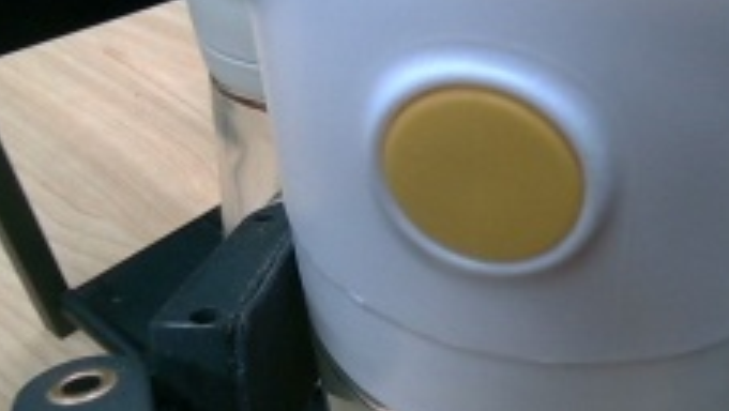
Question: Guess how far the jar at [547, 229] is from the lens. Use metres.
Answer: around 0.040 metres

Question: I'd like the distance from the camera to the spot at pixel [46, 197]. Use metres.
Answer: around 0.329 metres

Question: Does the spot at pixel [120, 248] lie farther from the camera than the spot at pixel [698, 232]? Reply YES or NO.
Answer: YES

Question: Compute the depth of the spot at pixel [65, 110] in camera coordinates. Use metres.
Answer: around 0.391 metres

